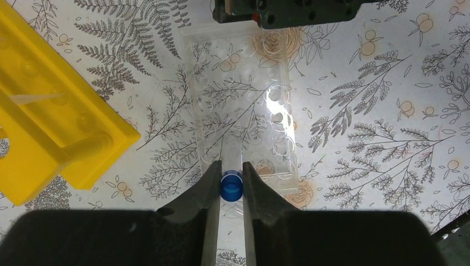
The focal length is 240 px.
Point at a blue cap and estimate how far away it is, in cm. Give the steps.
Position in the image: (232, 184)
Opposite edges: (231, 170), (231, 201)
Span in pixels = 201 − 170 = 31 px
Actual span ≈ 1.8 cm
Distance from the camera = focal length × actual span / span in pixels = 240 × 1.8 / 31 = 13.9 cm
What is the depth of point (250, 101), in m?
0.209
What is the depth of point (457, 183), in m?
0.213
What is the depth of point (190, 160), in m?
0.221
